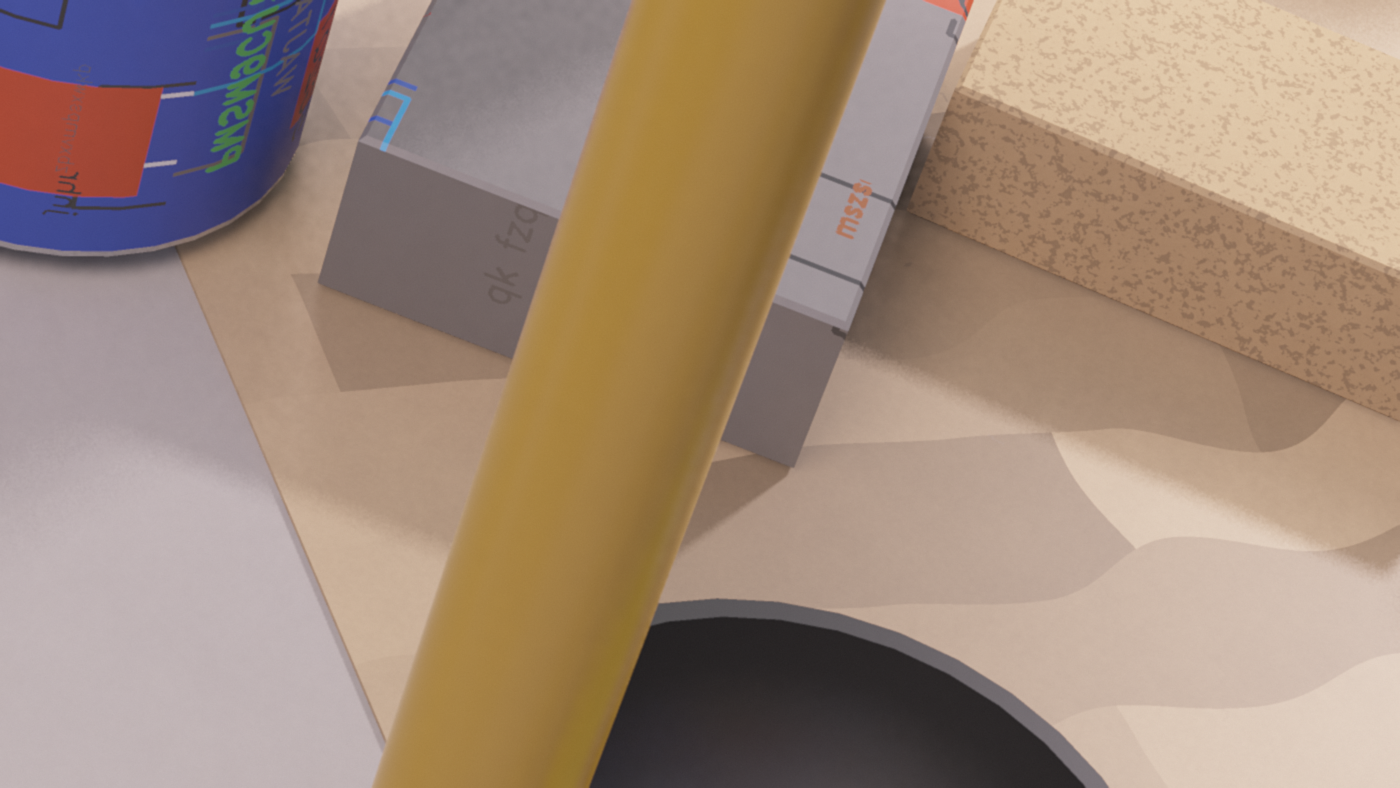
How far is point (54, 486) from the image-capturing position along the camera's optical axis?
0.637 meters

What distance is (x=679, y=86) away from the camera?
373 millimetres

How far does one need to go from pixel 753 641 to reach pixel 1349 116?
15.8 cm

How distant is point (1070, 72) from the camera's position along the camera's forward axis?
0.709 metres

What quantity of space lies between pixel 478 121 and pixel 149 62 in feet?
0.162

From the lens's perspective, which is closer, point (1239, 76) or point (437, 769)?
point (437, 769)

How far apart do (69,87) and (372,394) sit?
60 mm

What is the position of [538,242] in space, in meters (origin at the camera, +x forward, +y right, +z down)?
(0.659, -0.022, -0.020)

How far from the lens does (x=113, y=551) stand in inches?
24.87

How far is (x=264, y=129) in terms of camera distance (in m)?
0.663

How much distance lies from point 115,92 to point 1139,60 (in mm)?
159

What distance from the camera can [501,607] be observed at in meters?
0.414

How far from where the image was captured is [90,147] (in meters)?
0.646

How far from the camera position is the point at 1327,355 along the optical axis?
2.326 feet

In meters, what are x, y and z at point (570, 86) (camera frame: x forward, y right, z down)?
(0.673, -0.018, -0.042)

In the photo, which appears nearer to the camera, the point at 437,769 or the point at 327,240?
the point at 437,769

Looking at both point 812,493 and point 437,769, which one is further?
point 812,493

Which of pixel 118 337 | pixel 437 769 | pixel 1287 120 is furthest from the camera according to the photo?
pixel 1287 120

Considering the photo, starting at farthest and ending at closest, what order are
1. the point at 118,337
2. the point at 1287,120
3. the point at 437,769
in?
the point at 1287,120
the point at 118,337
the point at 437,769

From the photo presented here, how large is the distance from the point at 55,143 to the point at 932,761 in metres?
0.142

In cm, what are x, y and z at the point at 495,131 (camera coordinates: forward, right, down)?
(66.3, -2.8, -3.6)

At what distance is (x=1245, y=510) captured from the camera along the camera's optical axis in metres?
0.692

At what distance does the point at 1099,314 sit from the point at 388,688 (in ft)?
0.458
